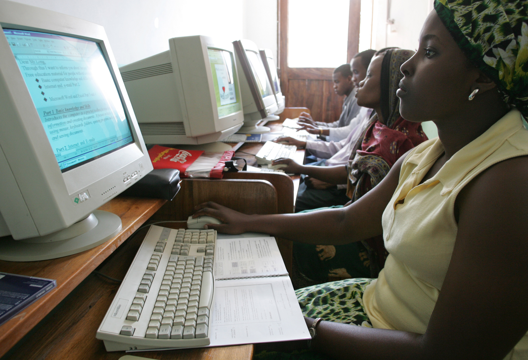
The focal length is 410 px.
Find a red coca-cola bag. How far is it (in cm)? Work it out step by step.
Location: (190, 162)
Endpoints: (149, 155), (224, 165)
Size in pixels = sqrt((224 - 149)^2 + (165 - 155)^2) = 76 px
Actual size: about 26.0 cm
Depth = focal length * actual size / size in pixels = 410 * 26.0 / 76 = 140.3 cm
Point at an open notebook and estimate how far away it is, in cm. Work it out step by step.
Location: (253, 294)
Endpoints: (237, 238), (266, 342)
Size in pixels = sqrt((266 - 237)^2 + (342 - 238)^2) = 108 px
Actual size: about 23.1 cm
Depth = focal length * actual size / size in pixels = 410 * 23.1 / 108 = 87.7 cm
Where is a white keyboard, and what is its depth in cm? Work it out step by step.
Location: (163, 294)
Endpoints: (129, 349), (203, 230)
Size in pixels = sqrt((203 - 129)^2 + (349 - 230)^2) = 140 px
Actual size: about 27.9 cm
Depth = focal length * actual size / size in pixels = 410 * 27.9 / 140 = 81.7 cm
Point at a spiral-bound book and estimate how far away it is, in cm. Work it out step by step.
Location: (247, 258)
Endpoints: (214, 259), (282, 258)
Size in pixels = sqrt((282 - 214)^2 + (259 - 258)^2) = 68 px
Actual size: about 16.7 cm
Depth = focal length * actual size / size in pixels = 410 * 16.7 / 68 = 100.7 cm
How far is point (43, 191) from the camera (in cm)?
71.1
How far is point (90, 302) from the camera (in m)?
0.89
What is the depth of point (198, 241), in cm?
105.7
